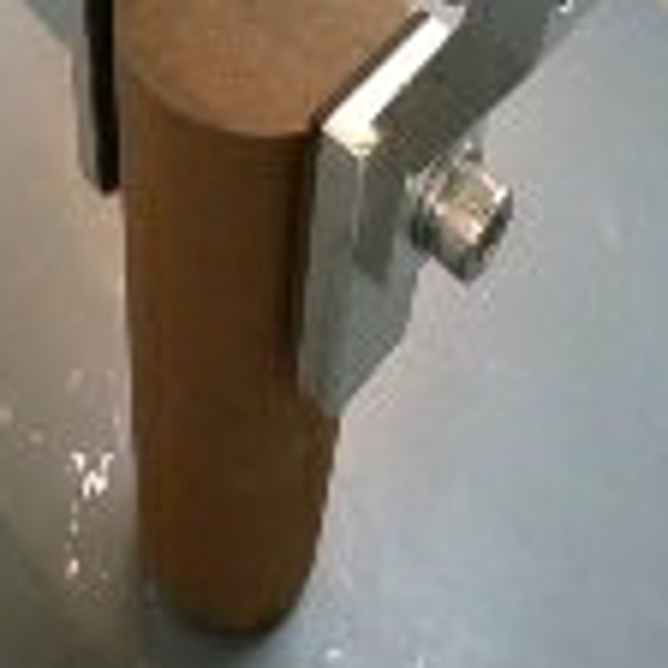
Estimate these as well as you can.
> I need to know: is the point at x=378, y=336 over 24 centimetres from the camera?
no
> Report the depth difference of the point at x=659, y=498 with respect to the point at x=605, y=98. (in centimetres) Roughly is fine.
-7 centimetres
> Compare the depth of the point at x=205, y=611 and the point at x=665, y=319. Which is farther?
the point at x=665, y=319
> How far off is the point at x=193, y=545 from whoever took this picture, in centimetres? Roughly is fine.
17 centimetres
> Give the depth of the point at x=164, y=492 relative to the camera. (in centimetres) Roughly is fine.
17 centimetres
